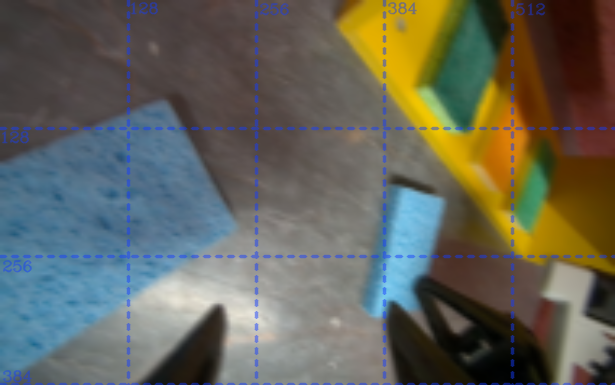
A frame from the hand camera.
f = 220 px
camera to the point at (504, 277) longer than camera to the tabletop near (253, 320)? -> yes
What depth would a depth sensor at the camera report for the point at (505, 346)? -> about 0.175 m
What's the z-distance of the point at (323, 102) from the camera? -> about 0.165 m
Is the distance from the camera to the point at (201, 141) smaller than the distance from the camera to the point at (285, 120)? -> yes
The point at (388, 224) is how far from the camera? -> about 0.207 m
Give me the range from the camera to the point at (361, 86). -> about 0.180 m
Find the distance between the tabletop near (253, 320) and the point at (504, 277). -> about 0.478 m
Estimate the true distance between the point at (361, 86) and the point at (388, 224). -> about 0.119 m
